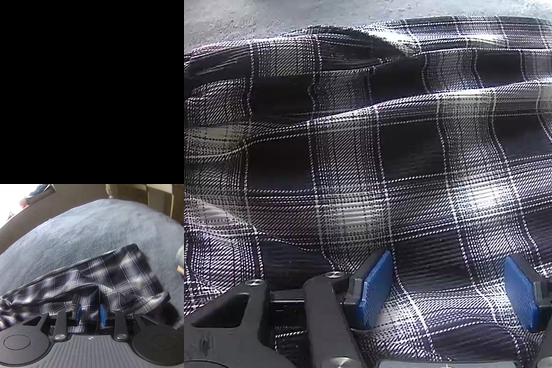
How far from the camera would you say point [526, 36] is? 20.0 cm.
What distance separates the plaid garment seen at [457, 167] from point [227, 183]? 10.0 cm.
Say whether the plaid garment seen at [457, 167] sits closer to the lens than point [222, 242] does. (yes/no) No.
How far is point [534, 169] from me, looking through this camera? 15.9 cm.
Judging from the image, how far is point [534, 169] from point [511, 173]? 1.2 cm.
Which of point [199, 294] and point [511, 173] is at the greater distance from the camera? Point [511, 173].
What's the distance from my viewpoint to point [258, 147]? 14.8 cm.
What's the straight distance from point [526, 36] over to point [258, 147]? 17.1 cm.
